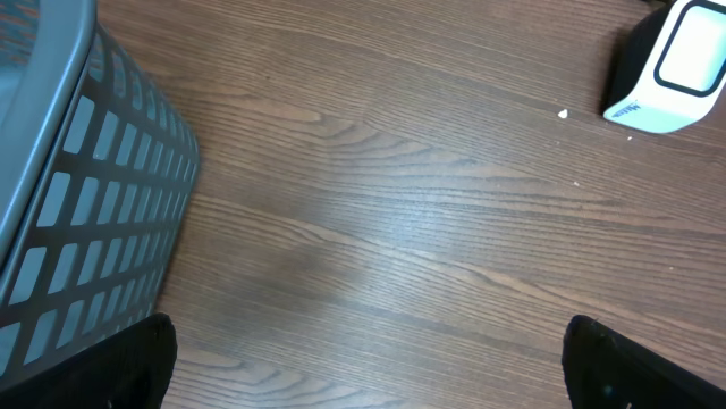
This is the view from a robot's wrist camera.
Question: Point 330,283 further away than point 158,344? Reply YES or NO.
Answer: YES.

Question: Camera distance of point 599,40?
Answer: About 44.8 centimeters.

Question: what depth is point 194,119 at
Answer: About 40.5 centimeters.

